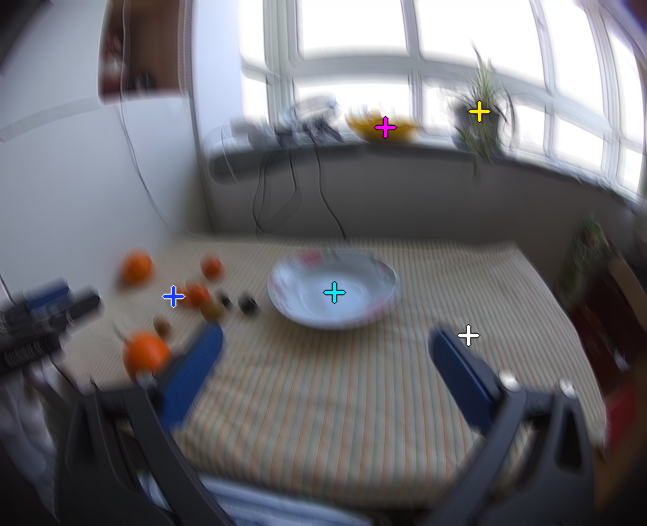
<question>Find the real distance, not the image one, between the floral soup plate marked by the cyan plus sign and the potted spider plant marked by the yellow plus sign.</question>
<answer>489 mm</answer>
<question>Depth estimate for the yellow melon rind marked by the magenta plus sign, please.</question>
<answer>499 mm</answer>
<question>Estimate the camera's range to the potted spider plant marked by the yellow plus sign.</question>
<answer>397 mm</answer>
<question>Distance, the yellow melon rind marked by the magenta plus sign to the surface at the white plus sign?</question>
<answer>456 mm</answer>
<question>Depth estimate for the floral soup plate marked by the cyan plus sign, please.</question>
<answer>359 mm</answer>
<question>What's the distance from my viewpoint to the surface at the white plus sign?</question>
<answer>259 mm</answer>
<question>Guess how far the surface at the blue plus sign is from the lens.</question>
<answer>369 mm</answer>
